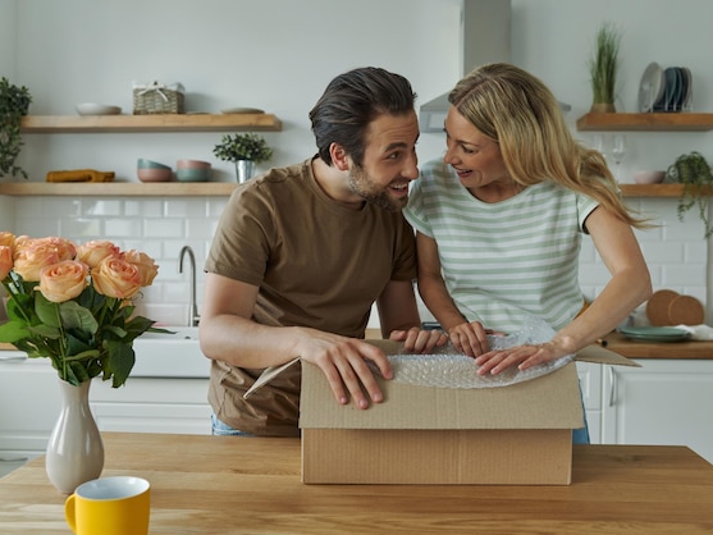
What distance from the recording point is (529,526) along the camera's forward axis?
3.48ft

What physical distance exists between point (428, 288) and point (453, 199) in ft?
0.67

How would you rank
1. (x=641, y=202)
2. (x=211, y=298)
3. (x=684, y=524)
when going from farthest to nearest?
(x=641, y=202)
(x=211, y=298)
(x=684, y=524)

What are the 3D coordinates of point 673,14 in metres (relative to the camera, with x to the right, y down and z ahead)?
(1.46, -1.16, 3.63)

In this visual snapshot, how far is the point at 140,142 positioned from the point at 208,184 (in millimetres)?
487

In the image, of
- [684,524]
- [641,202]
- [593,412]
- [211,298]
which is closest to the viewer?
[684,524]

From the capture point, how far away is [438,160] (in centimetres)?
181

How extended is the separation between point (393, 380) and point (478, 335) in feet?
1.07

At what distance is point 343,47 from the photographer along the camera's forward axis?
3.76 metres

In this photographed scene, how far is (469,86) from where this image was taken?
1.68 m

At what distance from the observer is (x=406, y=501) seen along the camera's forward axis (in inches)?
45.4

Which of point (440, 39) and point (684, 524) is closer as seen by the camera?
point (684, 524)

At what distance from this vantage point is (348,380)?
46.4 inches

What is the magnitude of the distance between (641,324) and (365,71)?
8.03 ft

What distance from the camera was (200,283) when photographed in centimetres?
380

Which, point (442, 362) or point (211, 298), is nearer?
point (442, 362)

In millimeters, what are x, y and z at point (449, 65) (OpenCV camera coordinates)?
(436, -941, 3719)

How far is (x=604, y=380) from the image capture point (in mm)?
3100

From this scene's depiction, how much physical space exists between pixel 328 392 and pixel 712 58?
10.4 ft

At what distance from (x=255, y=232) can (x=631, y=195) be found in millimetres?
2386

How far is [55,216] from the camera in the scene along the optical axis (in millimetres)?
3875

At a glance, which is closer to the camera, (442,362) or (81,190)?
(442,362)

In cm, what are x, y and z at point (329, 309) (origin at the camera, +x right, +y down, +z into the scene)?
(-6, 9, 173)
